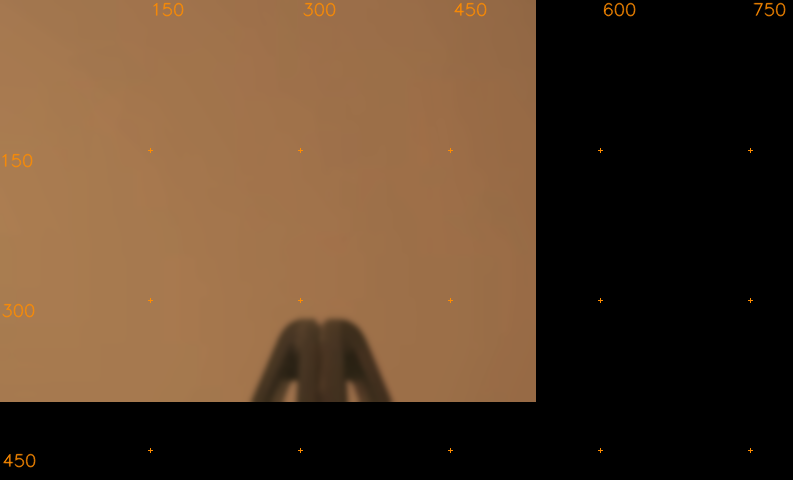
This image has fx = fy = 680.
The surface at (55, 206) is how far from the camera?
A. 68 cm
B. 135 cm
A.
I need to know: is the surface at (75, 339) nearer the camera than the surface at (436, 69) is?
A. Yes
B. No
B.
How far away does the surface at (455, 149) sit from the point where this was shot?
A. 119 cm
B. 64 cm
B.
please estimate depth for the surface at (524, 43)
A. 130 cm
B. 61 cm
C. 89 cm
B.
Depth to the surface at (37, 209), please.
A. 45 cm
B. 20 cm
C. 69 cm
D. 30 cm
C.
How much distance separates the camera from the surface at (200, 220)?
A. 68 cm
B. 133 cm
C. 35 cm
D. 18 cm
A.
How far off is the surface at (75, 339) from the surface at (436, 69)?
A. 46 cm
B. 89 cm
A.
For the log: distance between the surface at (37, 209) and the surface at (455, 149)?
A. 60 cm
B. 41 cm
B.
